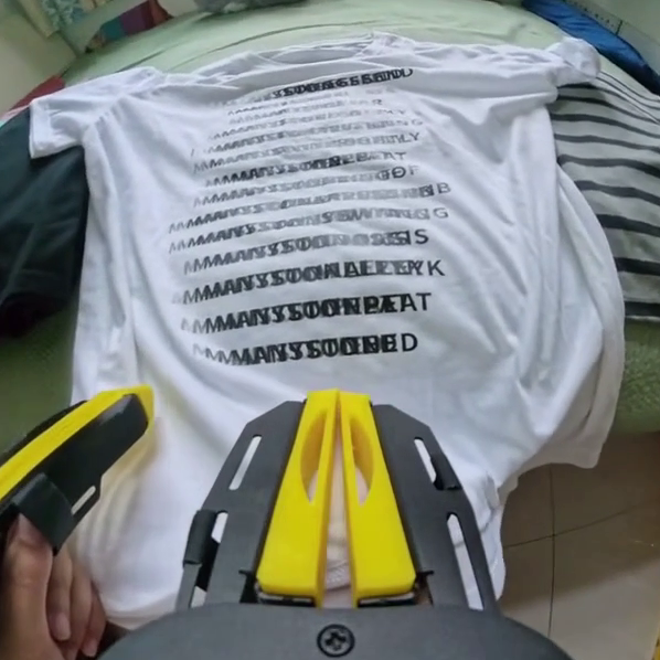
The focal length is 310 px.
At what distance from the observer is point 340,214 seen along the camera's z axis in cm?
24.8

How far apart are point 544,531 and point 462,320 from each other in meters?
0.713

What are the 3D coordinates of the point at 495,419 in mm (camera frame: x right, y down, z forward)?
(117, 59, 192)

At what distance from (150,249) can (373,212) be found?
0.201 metres

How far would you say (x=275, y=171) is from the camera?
0.287m

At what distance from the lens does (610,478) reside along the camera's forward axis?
53.9 cm

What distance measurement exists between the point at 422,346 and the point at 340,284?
0.072 metres

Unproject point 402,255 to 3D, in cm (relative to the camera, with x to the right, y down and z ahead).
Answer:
(5.2, -5.6, 22.4)

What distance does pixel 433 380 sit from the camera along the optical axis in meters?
0.203

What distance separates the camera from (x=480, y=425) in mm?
194

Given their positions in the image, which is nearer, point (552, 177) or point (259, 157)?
point (552, 177)

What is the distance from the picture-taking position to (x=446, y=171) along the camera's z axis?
0.839 feet

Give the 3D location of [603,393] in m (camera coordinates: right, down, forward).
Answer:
(0.221, 0.038, 0.185)

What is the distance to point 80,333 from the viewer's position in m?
0.258

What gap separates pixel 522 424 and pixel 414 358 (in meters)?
0.093

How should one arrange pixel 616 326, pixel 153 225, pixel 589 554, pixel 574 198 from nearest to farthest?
pixel 616 326, pixel 574 198, pixel 153 225, pixel 589 554

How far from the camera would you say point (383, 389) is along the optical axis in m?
0.206

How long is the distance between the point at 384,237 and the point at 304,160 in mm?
130

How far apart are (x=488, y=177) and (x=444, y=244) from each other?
0.325ft

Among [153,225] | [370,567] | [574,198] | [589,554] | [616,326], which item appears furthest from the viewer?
[589,554]

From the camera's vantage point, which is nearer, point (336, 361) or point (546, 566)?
point (336, 361)

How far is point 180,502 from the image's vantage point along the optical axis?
0.571ft

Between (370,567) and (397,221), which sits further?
(397,221)
